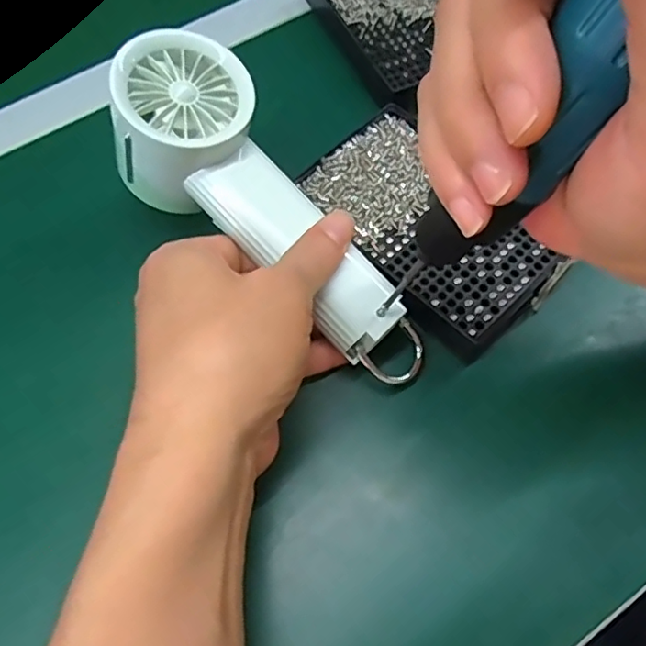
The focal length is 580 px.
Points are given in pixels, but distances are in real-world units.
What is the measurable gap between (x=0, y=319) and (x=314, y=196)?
19.9 centimetres

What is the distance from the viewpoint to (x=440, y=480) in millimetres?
273

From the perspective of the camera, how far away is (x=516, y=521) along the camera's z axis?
264 millimetres

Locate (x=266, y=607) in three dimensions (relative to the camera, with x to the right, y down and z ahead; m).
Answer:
(-0.023, 0.118, 0.238)

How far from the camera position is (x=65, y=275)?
14.46 inches

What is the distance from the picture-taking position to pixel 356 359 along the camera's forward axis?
27.3 cm

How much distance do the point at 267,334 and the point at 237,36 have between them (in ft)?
1.061

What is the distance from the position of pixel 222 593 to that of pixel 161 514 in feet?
0.129

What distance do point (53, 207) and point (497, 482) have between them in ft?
1.041

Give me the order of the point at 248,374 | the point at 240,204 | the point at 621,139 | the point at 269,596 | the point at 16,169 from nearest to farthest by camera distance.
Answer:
the point at 621,139, the point at 248,374, the point at 269,596, the point at 240,204, the point at 16,169

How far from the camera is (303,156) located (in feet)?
1.603

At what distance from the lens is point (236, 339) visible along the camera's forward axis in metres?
0.200

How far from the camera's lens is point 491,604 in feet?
0.822

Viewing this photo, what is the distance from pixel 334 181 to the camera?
318mm

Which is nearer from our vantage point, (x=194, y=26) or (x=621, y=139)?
(x=621, y=139)

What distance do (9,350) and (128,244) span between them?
4.07 inches

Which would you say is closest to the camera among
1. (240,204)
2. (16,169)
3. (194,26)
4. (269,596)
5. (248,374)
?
(248,374)

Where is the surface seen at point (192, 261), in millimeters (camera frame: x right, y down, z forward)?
(-50, -24, 222)

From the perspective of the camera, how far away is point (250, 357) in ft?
0.658

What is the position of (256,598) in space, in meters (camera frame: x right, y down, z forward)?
(-0.027, 0.114, 0.238)

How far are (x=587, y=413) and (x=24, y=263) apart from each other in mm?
333

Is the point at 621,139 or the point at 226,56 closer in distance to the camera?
the point at 621,139

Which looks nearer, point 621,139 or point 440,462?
point 621,139
